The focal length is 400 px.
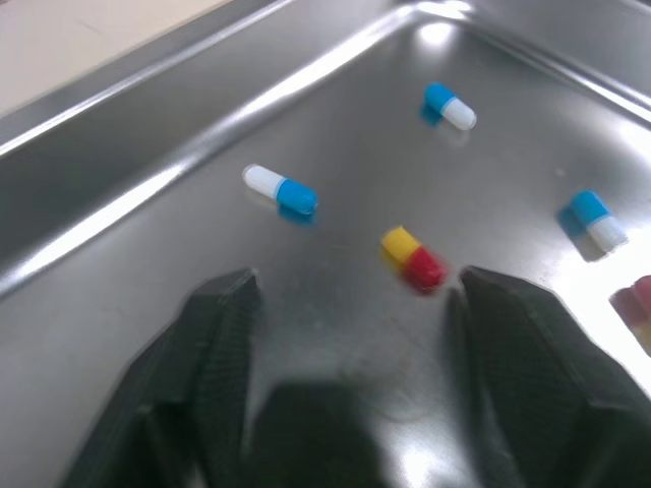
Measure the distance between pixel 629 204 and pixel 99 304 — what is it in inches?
5.93

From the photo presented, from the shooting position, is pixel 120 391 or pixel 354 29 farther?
pixel 354 29

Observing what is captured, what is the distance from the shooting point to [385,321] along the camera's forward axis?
98mm

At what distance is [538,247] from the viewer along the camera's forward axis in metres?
0.11

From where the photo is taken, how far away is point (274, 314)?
98 millimetres

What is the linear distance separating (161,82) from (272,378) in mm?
89

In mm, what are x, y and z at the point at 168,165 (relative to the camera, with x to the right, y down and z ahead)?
(-47, -24, 119)

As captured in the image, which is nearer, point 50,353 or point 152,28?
point 50,353

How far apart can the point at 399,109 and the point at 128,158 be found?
8.7 cm

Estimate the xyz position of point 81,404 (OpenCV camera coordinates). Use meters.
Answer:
(-0.053, 0.035, 0.087)

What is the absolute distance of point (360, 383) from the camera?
9.1 centimetres

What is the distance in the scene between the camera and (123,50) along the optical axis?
0.466ft

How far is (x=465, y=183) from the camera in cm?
12.1

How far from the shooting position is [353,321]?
0.10 m

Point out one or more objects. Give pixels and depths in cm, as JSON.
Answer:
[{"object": "red-yellow capsule", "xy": [412, 257], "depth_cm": 10.5}]

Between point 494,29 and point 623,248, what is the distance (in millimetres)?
99

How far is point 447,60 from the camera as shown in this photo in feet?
0.49

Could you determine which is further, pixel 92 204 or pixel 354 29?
pixel 354 29
